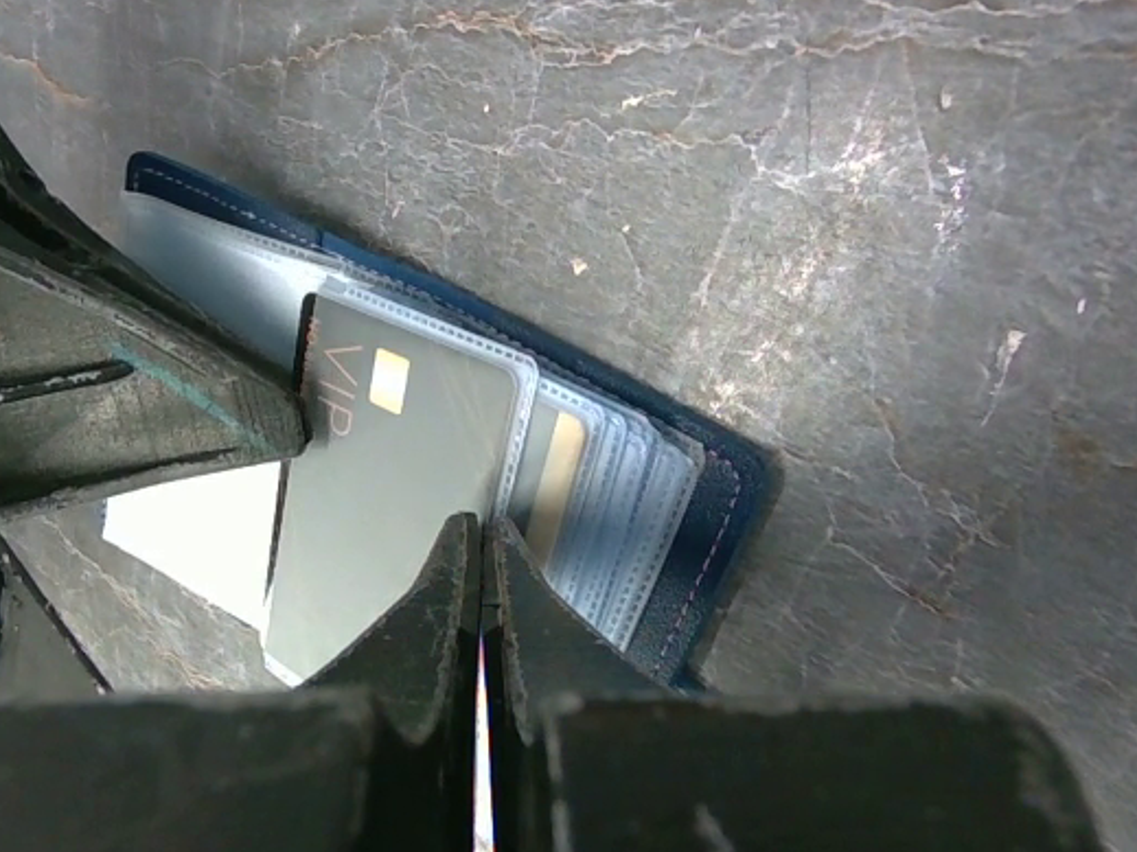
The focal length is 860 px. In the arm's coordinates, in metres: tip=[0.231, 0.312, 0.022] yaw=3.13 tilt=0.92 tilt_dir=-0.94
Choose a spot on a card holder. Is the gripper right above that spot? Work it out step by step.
Card holder: pixel (739, 480)
Spot straight below the gripper: (535, 514)
Error right in the picture ≈ 0.041 m
Error up in the picture ≈ 0.013 m
Picture right, in the arm's axes = (cos(yaw), sin(yaw)) = (cos(3.13), sin(3.13)) = (-1.000, 0.012)
Picture up, in the arm's axes = (-sin(yaw), cos(yaw)) = (-0.012, -1.000)
Move = error right × picture right + error up × picture up = 0.041 × (-1.000, 0.012) + 0.013 × (-0.012, -1.000) = (-0.041, -0.013) m
New position = tip + move = (0.231, 0.312) + (-0.041, -0.013) = (0.190, 0.299) m
Length of the move = √((-0.041)² + (-0.013)²) = 0.043 m
Lined up (within 0.02 m)? 0.043 ≥ 0.02, so no
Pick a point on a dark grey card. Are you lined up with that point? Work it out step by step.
Dark grey card: pixel (412, 415)
Spot straight below the gripper: (535, 514)
Error right in the picture ≈ -0.020 m
Error up in the picture ≈ 0.019 m
Picture right, in the arm's axes = (cos(yaw), sin(yaw)) = (cos(3.13), sin(3.13)) = (-1.000, 0.012)
Picture up, in the arm's axes = (-sin(yaw), cos(yaw)) = (-0.012, -1.000)
Move = error right × picture right + error up × picture up = -0.020 × (-1.000, 0.012) + 0.019 × (-0.012, -1.000) = (0.020, -0.019) m
New position = tip + move = (0.231, 0.312) + (0.020, -0.019) = (0.251, 0.293) m
Length of the move = √(0.020² + (-0.019)²) = 0.028 m
Lined up (within 0.02 m)? 0.028 ≥ 0.02, so no
